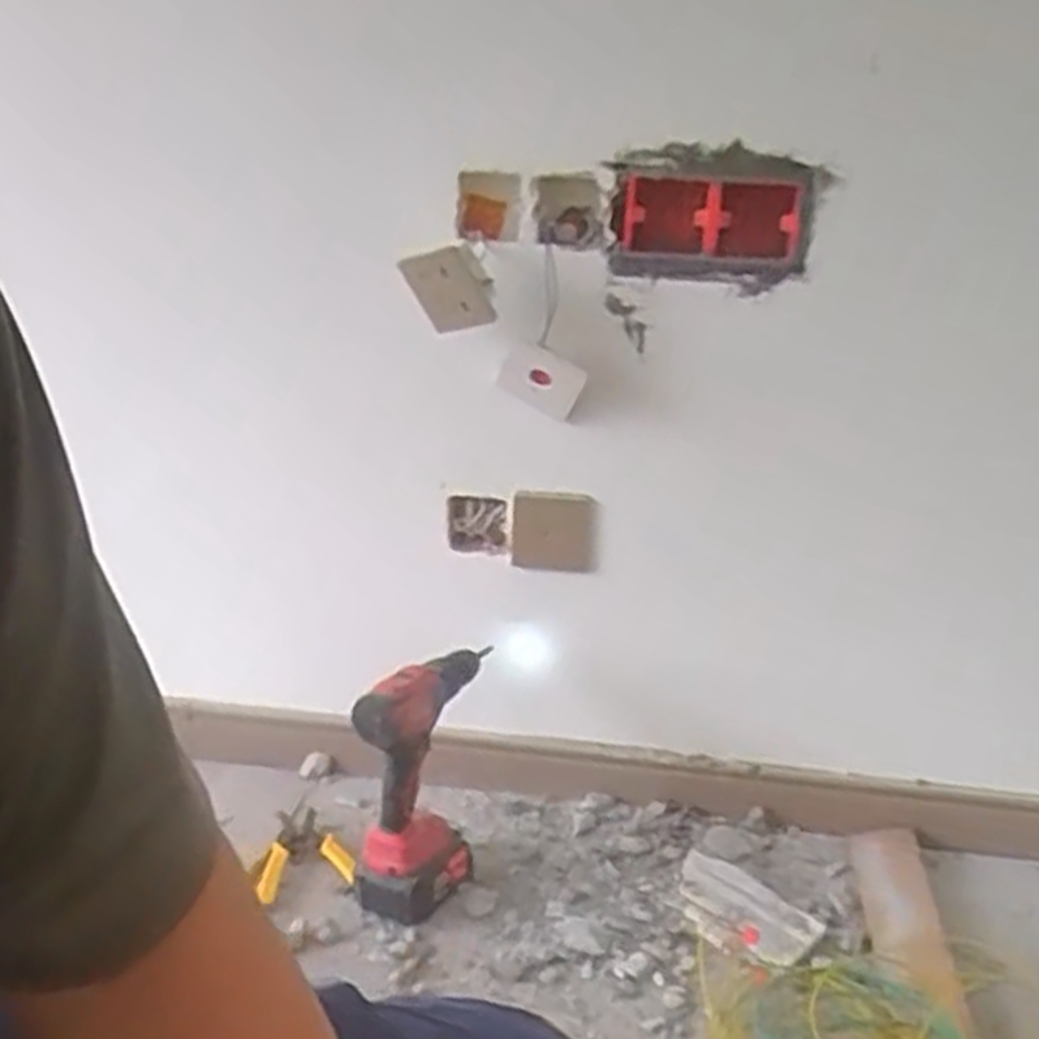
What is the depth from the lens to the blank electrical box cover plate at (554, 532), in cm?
122.2
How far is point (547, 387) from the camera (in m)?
1.151
